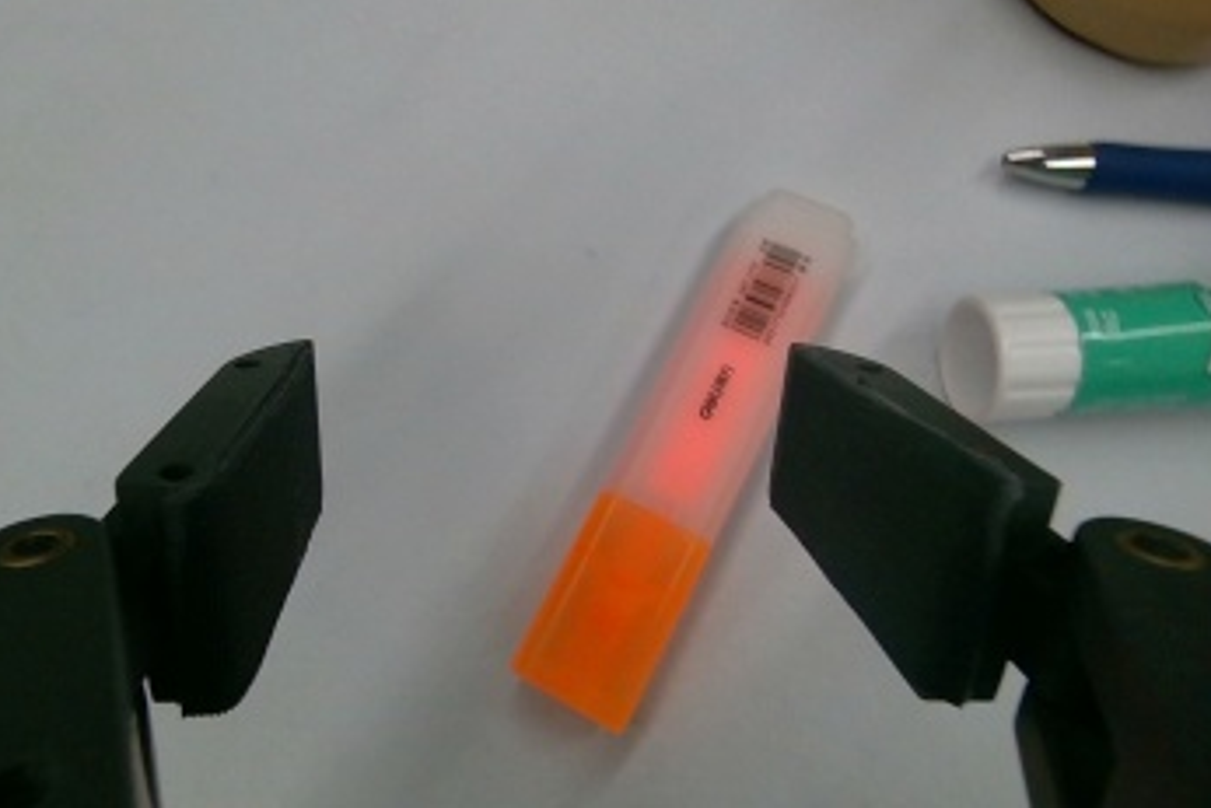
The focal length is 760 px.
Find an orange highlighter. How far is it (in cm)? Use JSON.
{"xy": [596, 641], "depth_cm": 14.2}
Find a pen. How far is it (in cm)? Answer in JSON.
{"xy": [1086, 169], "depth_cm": 16.6}
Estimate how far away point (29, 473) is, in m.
0.181
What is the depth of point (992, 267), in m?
0.170
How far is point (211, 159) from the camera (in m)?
0.204
